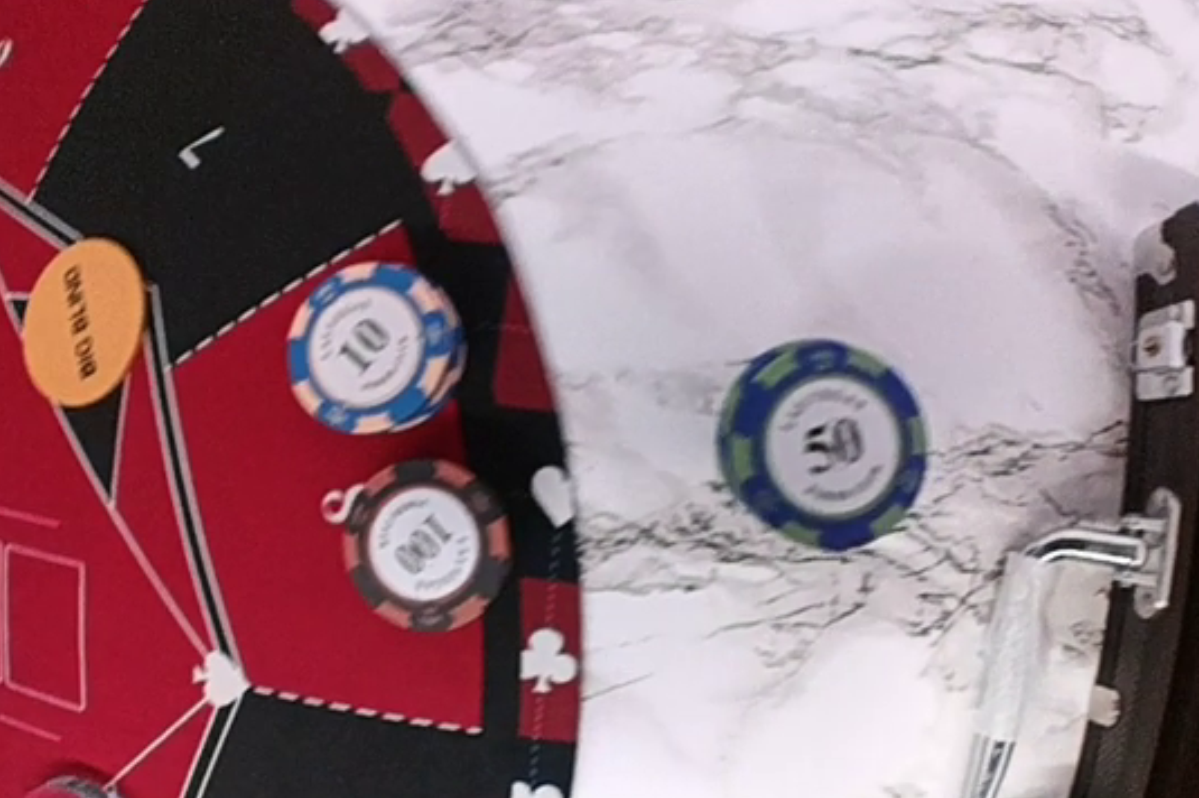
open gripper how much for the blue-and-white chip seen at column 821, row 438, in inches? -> ~1.6 inches
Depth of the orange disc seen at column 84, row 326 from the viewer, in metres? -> ~0.176 metres
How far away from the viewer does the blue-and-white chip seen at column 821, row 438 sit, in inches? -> ~5.7 inches
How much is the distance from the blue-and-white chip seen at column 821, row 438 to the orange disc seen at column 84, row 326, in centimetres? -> ~20.6 centimetres
